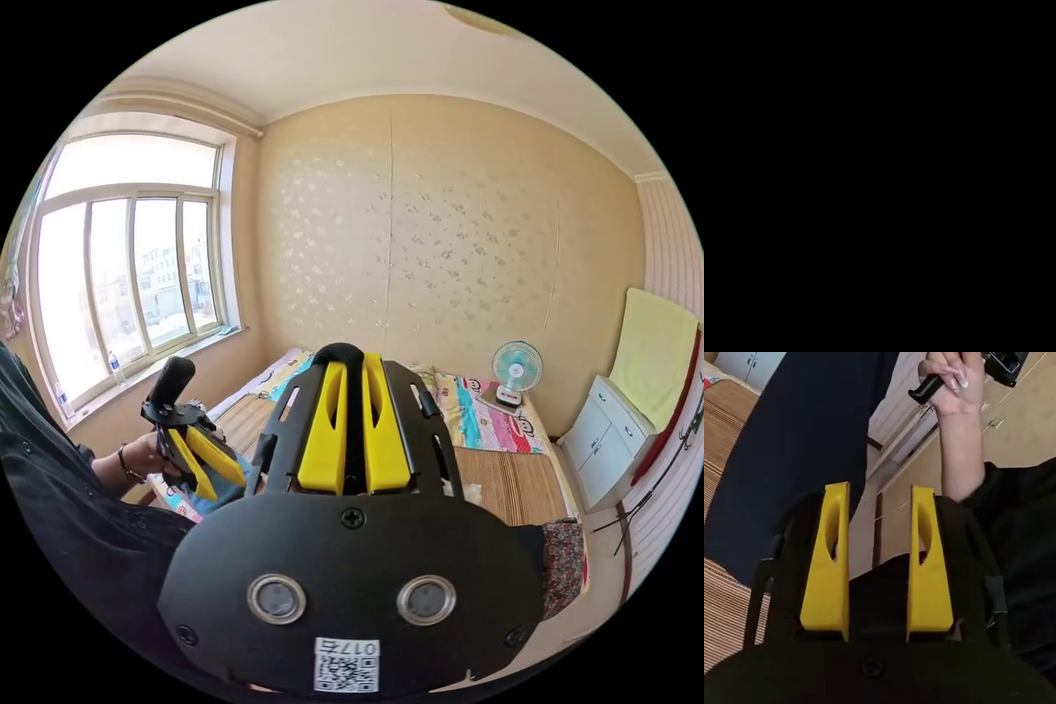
What's the distance from my viewpoint to the spot at (x=712, y=653)? Answer in inches. Just the number. 14.3
I need the actual distance from the spot at (x=712, y=653) to the spot at (x=880, y=431), not the on-screen one. Answer in inches. Just the number. 95.0
How far apart, point to point, are the spot at (x=759, y=361) and the spot at (x=738, y=406)? Answer in inches. Just the number. 44.6
